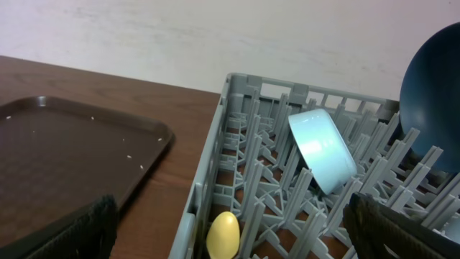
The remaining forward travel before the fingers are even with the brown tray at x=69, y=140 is 252 mm.
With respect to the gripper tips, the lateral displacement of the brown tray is 253 mm left.
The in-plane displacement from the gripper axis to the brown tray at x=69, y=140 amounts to 253 mm left and 99 mm down.
